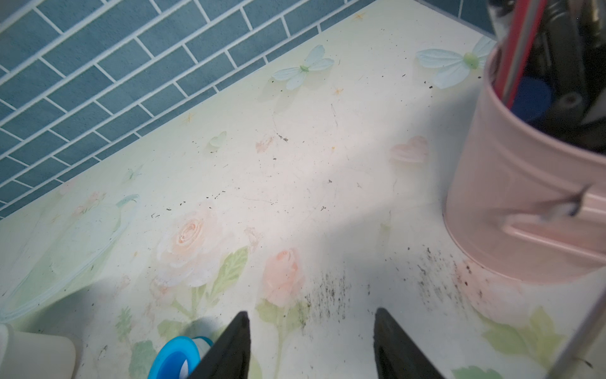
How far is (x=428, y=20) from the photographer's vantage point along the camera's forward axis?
33.2 centimetres

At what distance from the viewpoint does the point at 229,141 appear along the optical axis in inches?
14.01

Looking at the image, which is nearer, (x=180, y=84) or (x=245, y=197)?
(x=245, y=197)

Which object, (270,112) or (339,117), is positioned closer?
(339,117)

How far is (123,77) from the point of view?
42.2 centimetres

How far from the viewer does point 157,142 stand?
44.9 centimetres

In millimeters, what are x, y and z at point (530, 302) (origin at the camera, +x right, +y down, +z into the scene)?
(150, 66, 141)

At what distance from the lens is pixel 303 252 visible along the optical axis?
0.702 feet

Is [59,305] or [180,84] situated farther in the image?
[180,84]

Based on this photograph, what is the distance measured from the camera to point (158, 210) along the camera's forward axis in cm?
33.0

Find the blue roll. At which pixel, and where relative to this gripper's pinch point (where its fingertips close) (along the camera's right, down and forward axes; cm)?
[177, 357], offset (-11.3, 8.1, 9.1)

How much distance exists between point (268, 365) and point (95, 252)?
34.7cm

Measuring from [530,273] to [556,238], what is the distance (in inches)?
2.07

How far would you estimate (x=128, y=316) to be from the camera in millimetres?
251

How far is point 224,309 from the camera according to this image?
0.213 meters

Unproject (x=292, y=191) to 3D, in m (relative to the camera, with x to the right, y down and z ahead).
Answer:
(-0.015, -0.005, 0.256)

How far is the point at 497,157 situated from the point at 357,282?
0.424ft

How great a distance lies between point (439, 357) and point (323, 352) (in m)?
0.082
